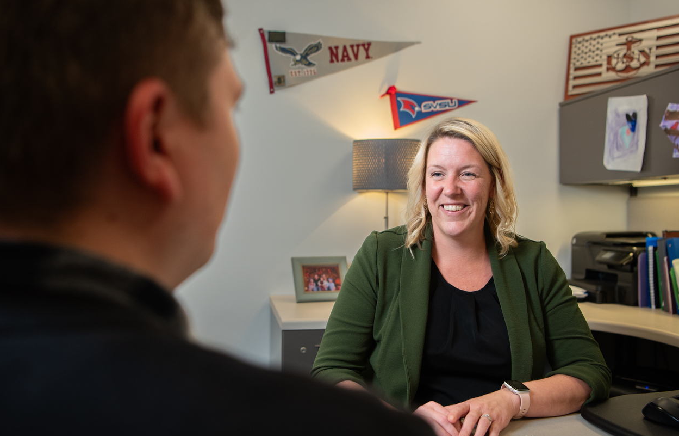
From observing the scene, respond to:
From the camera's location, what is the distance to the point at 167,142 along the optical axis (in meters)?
0.31

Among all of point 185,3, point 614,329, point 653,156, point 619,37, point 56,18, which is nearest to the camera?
point 56,18

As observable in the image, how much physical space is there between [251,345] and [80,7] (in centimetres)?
247

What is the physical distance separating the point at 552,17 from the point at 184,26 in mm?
3104

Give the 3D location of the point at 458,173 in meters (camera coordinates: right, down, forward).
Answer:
(0.35, -0.13, 1.49)

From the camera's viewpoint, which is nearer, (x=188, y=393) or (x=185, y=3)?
(x=188, y=393)

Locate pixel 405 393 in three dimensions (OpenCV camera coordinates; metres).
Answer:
(0.16, 0.43, 1.25)

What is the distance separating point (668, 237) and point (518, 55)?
1268 millimetres

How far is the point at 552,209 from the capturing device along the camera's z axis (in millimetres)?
2920

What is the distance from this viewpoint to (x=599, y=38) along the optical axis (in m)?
2.83

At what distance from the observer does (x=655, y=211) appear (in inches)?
110

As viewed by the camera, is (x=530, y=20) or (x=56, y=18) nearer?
(x=56, y=18)

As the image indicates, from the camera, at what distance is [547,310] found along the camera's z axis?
1360 millimetres

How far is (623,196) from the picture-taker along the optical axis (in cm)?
298

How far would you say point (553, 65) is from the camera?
2.91 m

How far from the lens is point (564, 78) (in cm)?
292

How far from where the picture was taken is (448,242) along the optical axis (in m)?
1.48

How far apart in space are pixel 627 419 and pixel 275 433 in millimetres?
1008

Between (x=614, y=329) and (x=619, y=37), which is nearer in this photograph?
(x=614, y=329)

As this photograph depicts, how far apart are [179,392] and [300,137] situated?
2.47 meters

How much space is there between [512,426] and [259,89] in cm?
206

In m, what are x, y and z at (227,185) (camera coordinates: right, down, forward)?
(-0.08, -0.02, 0.38)

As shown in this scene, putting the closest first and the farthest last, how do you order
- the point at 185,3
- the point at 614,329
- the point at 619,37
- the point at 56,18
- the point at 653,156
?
the point at 56,18 → the point at 185,3 → the point at 614,329 → the point at 653,156 → the point at 619,37
